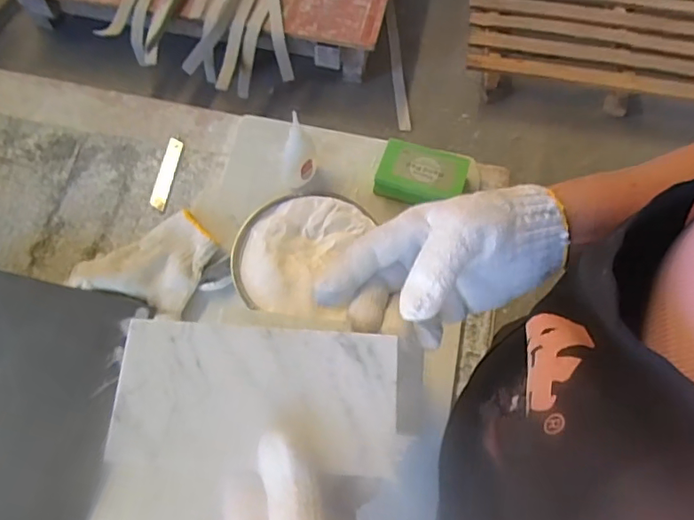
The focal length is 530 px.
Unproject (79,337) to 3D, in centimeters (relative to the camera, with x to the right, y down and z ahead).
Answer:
(-24.5, 7.1, 48.4)

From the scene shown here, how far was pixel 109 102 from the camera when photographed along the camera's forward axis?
0.663 m

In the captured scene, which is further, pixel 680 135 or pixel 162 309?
pixel 680 135

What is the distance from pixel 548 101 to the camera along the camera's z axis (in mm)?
1667

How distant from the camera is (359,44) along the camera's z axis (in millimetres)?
1647

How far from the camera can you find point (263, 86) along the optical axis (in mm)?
1735

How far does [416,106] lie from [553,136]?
450 mm

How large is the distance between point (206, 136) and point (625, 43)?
163.4cm

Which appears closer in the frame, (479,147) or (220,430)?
(220,430)

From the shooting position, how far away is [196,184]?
1.986 feet

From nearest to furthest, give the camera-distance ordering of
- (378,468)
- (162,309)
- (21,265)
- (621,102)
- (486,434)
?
(378,468)
(486,434)
(162,309)
(21,265)
(621,102)

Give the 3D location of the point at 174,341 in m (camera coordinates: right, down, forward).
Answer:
(-0.096, 0.045, 0.295)

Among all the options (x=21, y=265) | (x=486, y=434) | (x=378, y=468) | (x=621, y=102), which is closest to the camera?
(x=378, y=468)

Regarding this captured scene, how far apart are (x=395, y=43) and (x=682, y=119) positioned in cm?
93.4

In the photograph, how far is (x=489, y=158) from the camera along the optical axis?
174.7cm

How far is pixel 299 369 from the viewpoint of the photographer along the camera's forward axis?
299 mm

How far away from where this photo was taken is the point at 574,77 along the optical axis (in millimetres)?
1660

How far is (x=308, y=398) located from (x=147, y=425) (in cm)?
8.6

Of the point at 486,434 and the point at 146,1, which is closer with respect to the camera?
the point at 486,434

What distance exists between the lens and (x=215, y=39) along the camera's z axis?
169.2cm

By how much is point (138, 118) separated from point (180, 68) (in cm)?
110.4

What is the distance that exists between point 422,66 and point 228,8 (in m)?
0.644

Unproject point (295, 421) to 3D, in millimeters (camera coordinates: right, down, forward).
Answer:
(-28, 88, 290)
